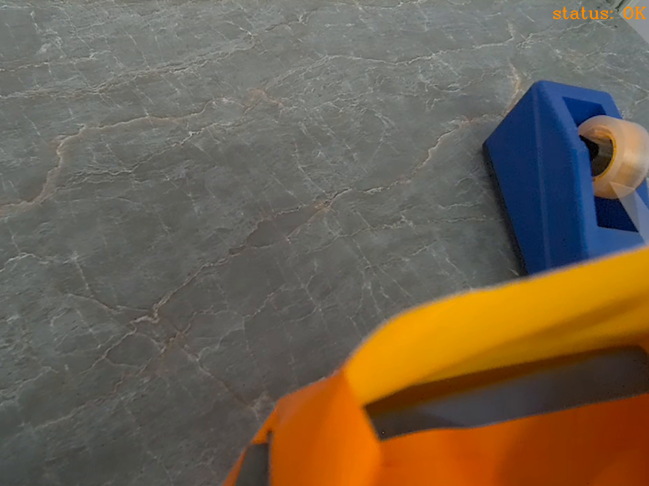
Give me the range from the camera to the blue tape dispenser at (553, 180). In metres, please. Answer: 0.316 metres.
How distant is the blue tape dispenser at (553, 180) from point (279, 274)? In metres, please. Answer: 0.180 metres.
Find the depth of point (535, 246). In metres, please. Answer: 0.324 metres.
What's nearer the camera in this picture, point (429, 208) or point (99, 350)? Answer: Point (99, 350).
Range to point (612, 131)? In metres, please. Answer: 0.308 metres.
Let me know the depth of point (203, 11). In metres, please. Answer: 0.370 metres.
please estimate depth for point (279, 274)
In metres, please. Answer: 0.277 metres.
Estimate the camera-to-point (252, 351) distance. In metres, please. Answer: 0.250 metres.
